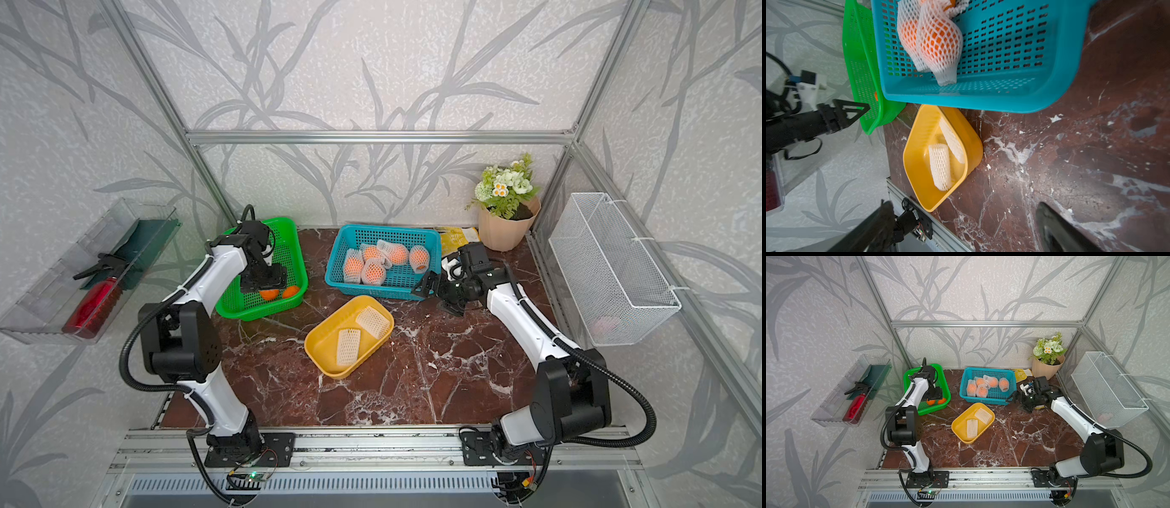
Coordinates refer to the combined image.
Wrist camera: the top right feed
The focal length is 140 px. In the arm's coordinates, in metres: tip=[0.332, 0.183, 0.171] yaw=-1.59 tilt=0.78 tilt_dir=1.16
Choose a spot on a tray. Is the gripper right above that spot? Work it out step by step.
Tray: at (919, 175)
Going straight down, the gripper lands at: (1037, 147)
Error right in the image ~ -0.286 m
Error up in the image ~ -0.133 m
Image right, in the arm's axes = (cos(yaw), sin(yaw)) = (cos(-1.59), sin(-1.59)) = (-0.019, -1.000)
Image up, in the arm's axes = (-sin(yaw), cos(yaw)) = (1.000, -0.019)
Move = error right * image right + error up * image up = -0.286 * (-0.019, -1.000) + (-0.133) * (1.000, -0.019) = (-0.128, 0.289) m
Goal = tip + move = (0.332, 0.183) + (-0.128, 0.289) = (0.204, 0.472) m
Length of the move = sqrt((-0.128)**2 + 0.289**2) = 0.316 m
Lined up (within 0.02 m)? 0.316 >= 0.02, so no
